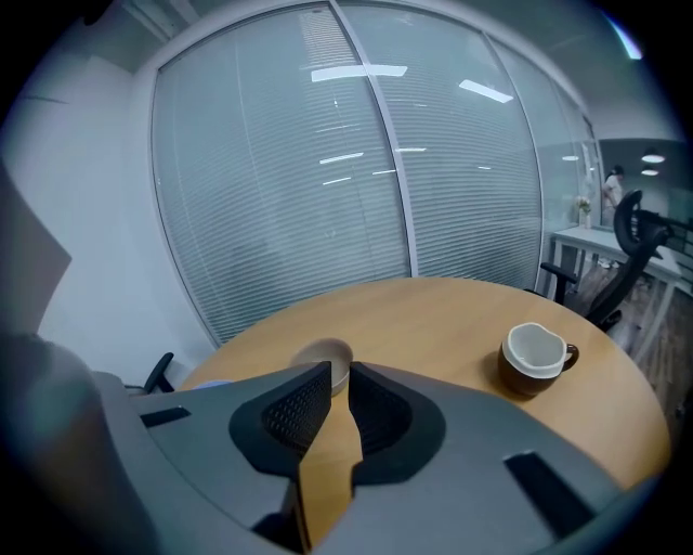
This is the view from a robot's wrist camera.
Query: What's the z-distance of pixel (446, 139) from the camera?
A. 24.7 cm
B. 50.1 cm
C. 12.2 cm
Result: B
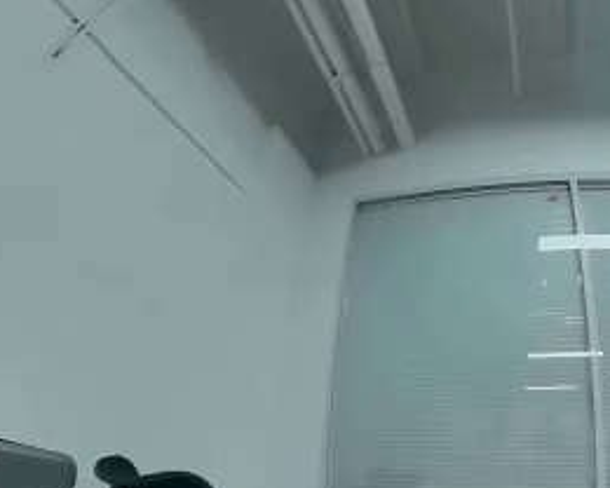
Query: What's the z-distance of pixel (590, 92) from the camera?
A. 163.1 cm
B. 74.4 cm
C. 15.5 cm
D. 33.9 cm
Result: A
